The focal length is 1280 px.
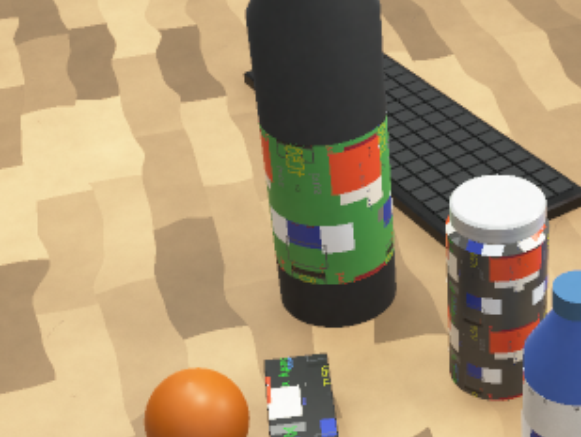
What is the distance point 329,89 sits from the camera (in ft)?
2.718

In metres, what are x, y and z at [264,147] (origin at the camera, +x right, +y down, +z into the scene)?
(-0.018, -0.048, 0.886)

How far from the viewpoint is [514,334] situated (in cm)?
81.7

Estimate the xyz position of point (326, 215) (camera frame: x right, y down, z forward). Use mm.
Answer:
(25, -2, 882)

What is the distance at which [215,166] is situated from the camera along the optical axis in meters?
1.138

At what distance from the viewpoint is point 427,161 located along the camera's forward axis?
108.3 centimetres

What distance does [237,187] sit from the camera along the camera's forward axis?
1.107m

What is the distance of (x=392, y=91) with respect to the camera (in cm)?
118.7

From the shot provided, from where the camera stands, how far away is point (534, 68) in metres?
1.234

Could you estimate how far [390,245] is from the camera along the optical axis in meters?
0.929

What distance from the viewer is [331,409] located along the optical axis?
2.672 ft
